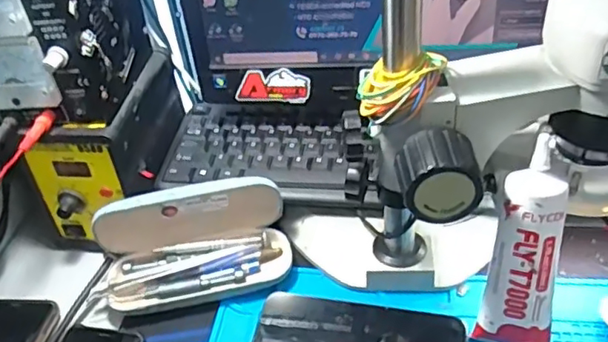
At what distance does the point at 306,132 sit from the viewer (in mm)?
587

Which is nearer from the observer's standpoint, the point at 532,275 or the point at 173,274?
the point at 532,275

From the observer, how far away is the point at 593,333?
0.445 meters

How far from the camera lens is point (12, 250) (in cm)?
57.9

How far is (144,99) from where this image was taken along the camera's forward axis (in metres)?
0.543

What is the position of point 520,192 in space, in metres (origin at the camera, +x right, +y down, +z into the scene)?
(0.139, 0.014, 0.383)

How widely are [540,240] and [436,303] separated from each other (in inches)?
4.99

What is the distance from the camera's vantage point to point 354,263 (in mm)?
529

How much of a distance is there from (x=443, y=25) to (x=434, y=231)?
174 millimetres

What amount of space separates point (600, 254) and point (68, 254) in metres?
0.482

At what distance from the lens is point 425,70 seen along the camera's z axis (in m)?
0.378

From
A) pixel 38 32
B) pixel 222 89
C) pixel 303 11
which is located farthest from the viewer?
pixel 222 89

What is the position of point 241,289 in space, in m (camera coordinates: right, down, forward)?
(-0.054, 0.102, 0.510)

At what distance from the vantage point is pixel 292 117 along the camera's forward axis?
61.0 cm

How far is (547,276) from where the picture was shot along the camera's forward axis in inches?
15.64

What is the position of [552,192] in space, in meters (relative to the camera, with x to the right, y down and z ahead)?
(0.157, 0.013, 0.376)

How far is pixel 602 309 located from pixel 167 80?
432 mm

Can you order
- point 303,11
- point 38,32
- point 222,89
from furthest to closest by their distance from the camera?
1. point 222,89
2. point 303,11
3. point 38,32

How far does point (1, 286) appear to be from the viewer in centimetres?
55.3

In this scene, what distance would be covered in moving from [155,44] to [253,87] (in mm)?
112

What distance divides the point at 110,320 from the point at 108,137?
0.157 m

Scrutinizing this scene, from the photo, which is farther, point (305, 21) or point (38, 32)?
point (305, 21)

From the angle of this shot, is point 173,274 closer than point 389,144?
No
